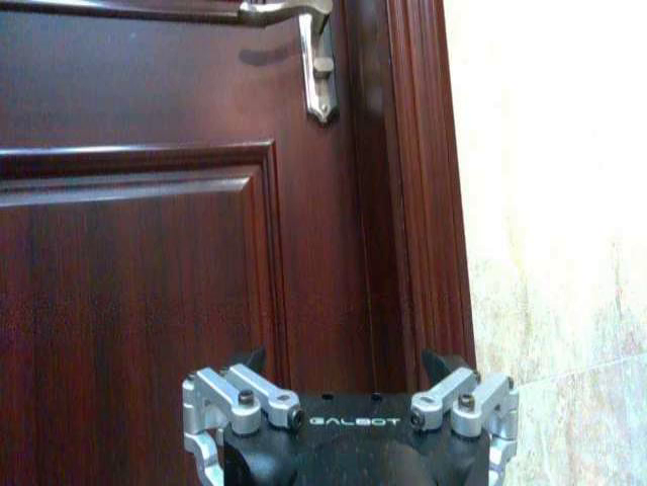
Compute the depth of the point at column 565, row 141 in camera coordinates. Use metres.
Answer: 0.429 metres.
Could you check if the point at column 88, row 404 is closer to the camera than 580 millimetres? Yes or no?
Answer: Yes.
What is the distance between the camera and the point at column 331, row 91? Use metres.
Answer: 0.447 metres.
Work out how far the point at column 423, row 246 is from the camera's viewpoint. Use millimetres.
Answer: 360 millimetres.
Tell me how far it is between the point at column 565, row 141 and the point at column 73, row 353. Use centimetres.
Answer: 62.8 centimetres.
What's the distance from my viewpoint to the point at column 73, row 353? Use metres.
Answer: 0.360 metres.
